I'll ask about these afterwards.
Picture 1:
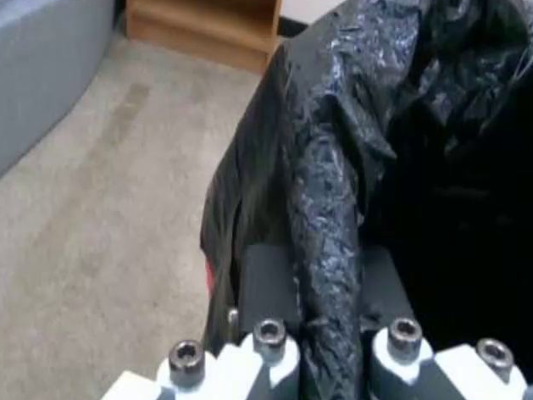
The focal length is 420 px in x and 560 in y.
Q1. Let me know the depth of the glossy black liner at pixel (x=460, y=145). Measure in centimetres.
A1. 17.2 cm

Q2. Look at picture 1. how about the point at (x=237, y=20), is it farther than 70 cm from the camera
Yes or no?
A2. yes

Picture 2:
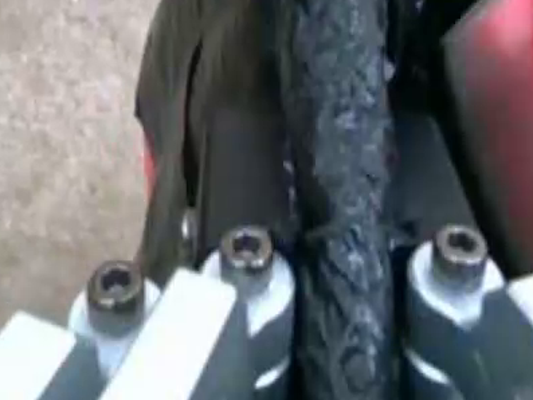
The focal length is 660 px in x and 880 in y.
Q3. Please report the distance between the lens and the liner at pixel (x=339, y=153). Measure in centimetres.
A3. 10.2 cm

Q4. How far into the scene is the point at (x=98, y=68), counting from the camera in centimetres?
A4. 51.7 cm

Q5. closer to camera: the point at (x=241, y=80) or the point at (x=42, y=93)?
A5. the point at (x=241, y=80)

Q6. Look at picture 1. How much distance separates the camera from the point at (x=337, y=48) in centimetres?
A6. 13.0 cm

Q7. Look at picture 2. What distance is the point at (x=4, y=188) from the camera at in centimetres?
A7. 42.6 cm

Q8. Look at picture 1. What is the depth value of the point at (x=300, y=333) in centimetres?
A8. 10.0 cm

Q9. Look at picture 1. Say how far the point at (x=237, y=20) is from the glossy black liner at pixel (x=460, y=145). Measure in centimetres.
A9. 111.5 cm

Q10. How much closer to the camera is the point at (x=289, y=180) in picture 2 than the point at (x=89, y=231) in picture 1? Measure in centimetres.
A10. 52.0 cm

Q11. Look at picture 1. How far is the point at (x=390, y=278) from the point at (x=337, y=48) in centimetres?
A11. 5.5 cm

